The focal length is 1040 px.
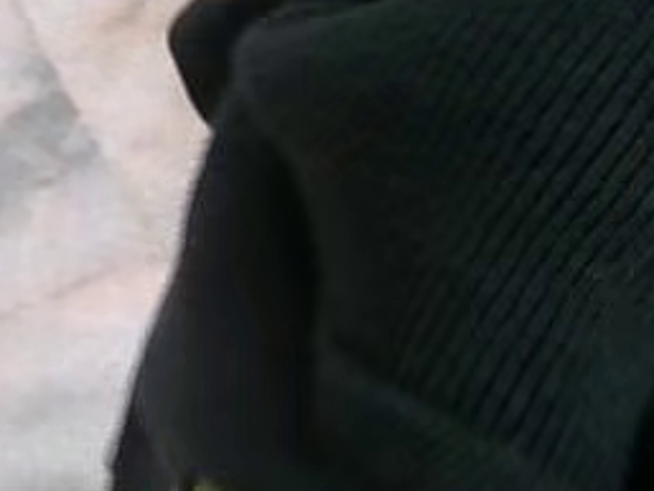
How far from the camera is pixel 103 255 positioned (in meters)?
0.883

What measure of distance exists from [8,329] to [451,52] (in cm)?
80.0

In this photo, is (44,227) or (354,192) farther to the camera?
(44,227)

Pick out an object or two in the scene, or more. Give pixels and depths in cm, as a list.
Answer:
- hanging cloth (451, 250): 7.8 cm

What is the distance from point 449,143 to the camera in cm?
7.9

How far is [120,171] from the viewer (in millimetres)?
924

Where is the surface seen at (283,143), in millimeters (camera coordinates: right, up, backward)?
(-4, 8, -87)

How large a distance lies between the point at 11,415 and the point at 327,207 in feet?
2.529

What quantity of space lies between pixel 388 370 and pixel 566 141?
0.021 metres

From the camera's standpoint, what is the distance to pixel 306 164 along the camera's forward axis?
0.277ft

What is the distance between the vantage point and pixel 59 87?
940mm

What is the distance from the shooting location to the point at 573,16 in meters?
0.079

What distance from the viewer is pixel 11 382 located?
2.655 ft

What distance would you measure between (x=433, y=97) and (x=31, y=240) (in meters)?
0.830

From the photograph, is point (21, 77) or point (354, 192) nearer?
point (354, 192)

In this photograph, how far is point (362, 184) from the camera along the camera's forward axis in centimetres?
8.1

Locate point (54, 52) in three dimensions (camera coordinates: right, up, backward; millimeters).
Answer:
(-255, 181, -954)
